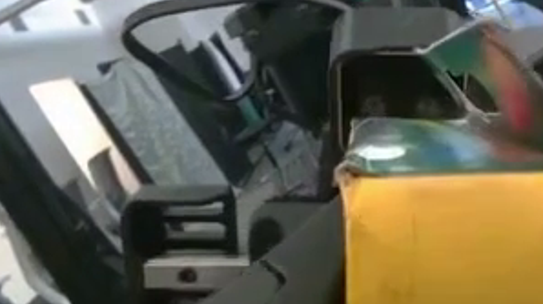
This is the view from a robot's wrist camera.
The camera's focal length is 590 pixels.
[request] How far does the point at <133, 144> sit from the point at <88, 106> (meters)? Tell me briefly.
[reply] Straight line: 0.435 m.
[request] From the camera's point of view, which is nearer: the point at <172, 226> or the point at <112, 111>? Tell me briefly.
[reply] The point at <172, 226>, it seems.
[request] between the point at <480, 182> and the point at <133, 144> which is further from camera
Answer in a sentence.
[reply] It would be the point at <133, 144>.
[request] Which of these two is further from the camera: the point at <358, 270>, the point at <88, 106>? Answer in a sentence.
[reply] The point at <88, 106> is deeper.
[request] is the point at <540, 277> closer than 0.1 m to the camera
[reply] yes
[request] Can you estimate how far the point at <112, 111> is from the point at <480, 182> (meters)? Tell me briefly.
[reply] Roughly 3.750 m in a straight line.
